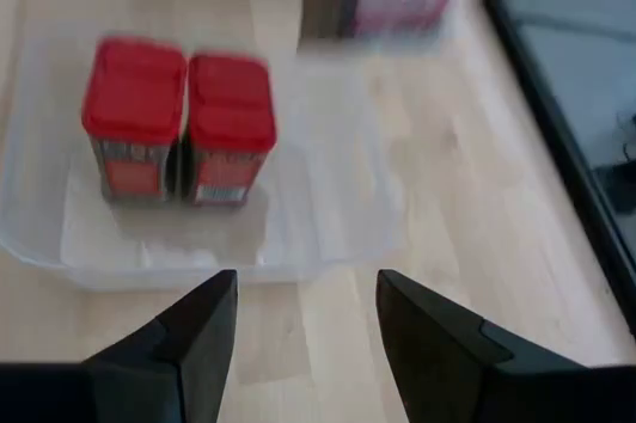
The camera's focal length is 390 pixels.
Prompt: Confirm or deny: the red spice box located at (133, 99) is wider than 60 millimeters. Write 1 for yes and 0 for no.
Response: 0

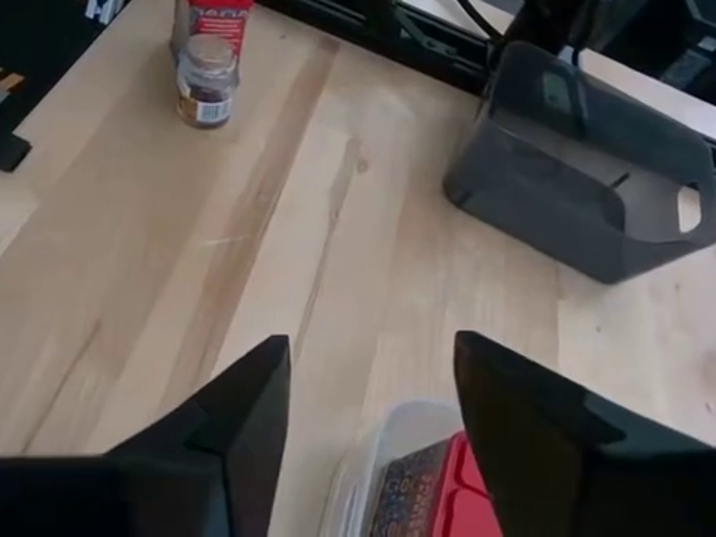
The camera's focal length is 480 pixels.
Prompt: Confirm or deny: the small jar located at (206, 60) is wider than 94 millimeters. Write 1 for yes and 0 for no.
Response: 0

